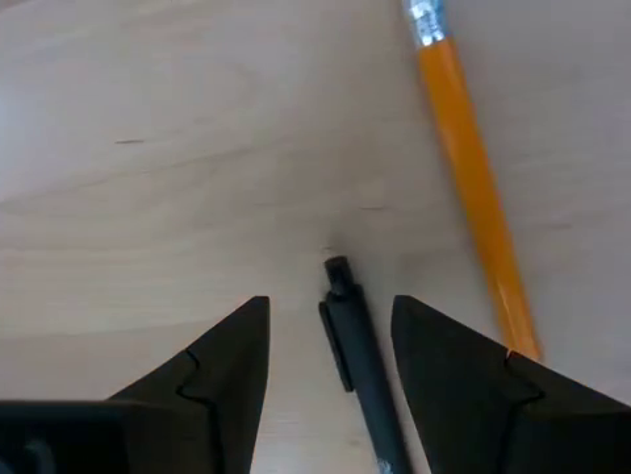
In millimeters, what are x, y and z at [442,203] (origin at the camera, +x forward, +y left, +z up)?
(104, -30, 8)

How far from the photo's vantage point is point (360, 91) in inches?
3.81

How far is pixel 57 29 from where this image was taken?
99mm

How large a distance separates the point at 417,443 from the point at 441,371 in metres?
0.068

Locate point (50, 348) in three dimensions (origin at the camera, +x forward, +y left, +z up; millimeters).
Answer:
(138, 91, -38)

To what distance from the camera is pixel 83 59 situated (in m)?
0.101

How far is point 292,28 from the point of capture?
0.094 metres

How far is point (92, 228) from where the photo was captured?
118 mm

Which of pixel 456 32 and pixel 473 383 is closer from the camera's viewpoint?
pixel 473 383

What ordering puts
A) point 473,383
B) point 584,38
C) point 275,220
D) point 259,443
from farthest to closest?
point 259,443, point 275,220, point 584,38, point 473,383

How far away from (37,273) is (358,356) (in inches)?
4.01

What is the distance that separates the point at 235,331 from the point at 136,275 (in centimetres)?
5.7

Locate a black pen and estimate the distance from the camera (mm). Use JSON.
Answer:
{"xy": [356, 356], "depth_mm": 118}

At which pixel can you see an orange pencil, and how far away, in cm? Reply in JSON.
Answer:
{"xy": [473, 178], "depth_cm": 9.8}

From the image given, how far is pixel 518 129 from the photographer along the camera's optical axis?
0.097m

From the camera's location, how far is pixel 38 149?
0.364 ft

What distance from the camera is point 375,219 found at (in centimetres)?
10.8

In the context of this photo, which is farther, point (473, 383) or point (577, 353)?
point (577, 353)

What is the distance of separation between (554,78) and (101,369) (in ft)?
0.499
